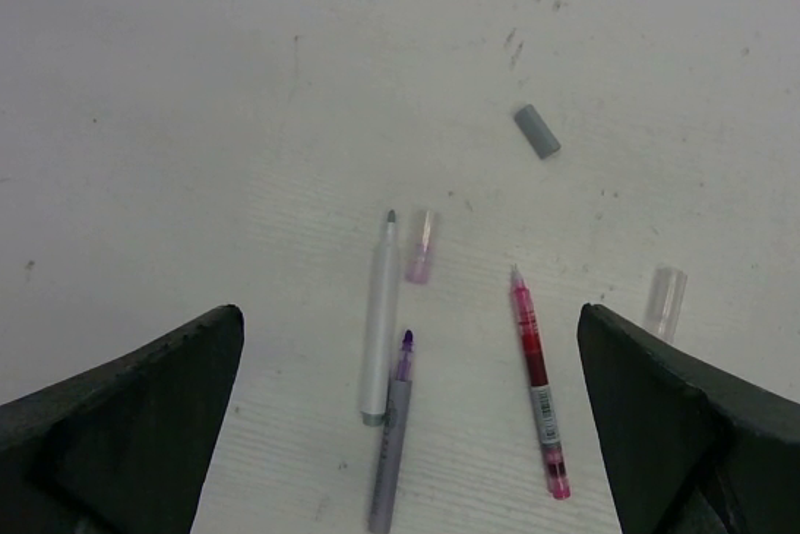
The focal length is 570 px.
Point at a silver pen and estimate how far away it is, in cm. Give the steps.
Position in the image: (376, 319)
Edge pixels: (370, 425), (391, 209)
Span in pixels = sqrt((391 - 370)^2 + (425 - 209)^2) = 217 px
Physical span ≈ 11.1 cm
Distance from the camera = focal length * physical span / span in pixels = 570 * 11.1 / 217 = 29.2 cm
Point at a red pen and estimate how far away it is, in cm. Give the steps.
Position in the image: (540, 385)
Edge pixels: (515, 268), (561, 499)
Span in pixels = sqrt((561 - 515)^2 + (499 - 268)^2) = 236 px
Physical span ≈ 12.2 cm
Distance from the camera = focal length * physical span / span in pixels = 570 * 12.2 / 236 = 29.5 cm
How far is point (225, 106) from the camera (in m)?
0.311
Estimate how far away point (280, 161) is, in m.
0.309
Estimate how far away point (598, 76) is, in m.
0.334
